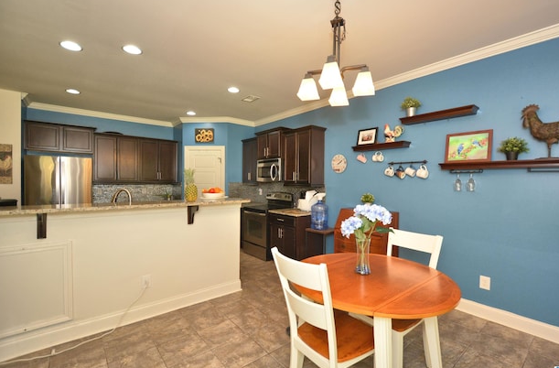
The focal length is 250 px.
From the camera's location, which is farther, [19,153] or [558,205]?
[19,153]

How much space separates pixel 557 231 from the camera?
2065 millimetres

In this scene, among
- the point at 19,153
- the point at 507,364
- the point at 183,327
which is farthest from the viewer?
the point at 19,153

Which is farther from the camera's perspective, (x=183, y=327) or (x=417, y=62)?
(x=417, y=62)

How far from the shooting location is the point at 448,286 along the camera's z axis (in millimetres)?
1380

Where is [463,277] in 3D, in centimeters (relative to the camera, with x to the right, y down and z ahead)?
(187, 95, 256)

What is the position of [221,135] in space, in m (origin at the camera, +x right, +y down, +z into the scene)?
(-1.19, -0.99, 5.28)

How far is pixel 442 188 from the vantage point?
2.70 metres

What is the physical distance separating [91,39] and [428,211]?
12.3ft

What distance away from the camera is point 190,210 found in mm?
2697

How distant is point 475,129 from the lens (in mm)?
2476

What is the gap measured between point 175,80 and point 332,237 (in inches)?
122

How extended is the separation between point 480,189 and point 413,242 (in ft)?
3.66

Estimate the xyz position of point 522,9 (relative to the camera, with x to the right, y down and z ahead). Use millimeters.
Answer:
(1812, -1297, 1854)

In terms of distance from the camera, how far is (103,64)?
2.84 metres

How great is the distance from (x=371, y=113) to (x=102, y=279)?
3.49 metres

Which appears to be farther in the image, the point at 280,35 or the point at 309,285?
the point at 280,35

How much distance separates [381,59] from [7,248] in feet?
11.9

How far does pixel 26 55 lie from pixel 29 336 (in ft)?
8.66

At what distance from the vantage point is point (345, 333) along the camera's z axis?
4.66 feet

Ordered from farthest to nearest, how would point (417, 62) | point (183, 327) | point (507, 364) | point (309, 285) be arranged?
point (417, 62), point (183, 327), point (507, 364), point (309, 285)

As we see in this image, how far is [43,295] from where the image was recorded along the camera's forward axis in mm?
2025

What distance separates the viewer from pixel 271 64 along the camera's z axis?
2.80 m
